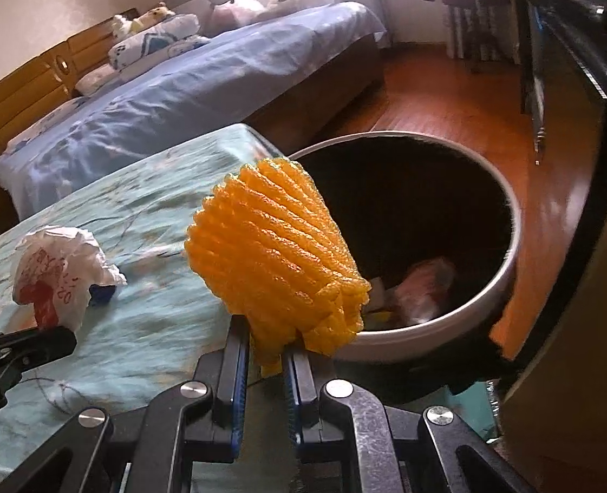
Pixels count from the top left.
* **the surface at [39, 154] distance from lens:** 25.4 inches
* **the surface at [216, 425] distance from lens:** 2.7 inches
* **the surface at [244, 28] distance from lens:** 67.5 inches
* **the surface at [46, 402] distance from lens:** 7.4 inches
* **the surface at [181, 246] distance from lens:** 11.4 inches
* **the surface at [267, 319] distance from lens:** 4.1 inches
